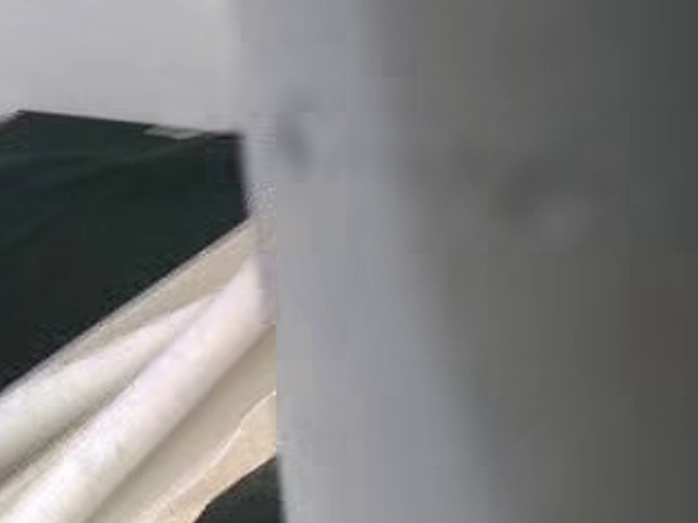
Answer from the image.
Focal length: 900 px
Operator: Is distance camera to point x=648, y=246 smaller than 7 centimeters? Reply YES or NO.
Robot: YES
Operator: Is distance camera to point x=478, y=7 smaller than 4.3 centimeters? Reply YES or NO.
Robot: NO
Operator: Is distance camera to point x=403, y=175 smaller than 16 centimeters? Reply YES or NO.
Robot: YES
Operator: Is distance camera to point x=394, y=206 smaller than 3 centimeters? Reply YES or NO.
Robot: NO
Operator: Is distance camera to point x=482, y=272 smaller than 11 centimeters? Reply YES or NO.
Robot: YES
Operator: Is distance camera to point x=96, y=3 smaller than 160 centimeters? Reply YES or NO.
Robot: YES
